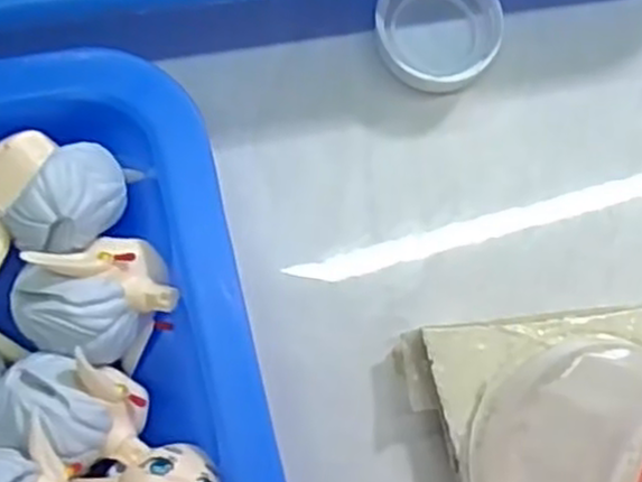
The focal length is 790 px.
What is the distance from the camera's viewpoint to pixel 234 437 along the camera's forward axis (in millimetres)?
165

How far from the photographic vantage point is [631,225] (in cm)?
19.4

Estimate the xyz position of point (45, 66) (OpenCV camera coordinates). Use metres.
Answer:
(-0.050, -0.034, 0.167)

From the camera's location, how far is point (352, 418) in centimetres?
18.8

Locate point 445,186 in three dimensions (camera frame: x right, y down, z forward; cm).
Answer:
(3.2, -1.4, 19.5)

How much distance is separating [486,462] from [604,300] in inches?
2.02

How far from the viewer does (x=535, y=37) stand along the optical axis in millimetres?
199

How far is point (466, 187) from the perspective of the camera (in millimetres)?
195

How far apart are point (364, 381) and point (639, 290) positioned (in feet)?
0.241

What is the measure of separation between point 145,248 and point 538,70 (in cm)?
10.5

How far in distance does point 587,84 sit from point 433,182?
0.162 ft

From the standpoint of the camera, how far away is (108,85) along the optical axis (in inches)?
6.70

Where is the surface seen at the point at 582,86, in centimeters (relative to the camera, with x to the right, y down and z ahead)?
(6.9, -4.1, 19.8)

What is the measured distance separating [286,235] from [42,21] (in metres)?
0.065

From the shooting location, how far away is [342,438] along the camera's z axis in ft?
0.613

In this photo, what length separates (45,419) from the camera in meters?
0.157

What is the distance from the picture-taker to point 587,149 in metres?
0.197
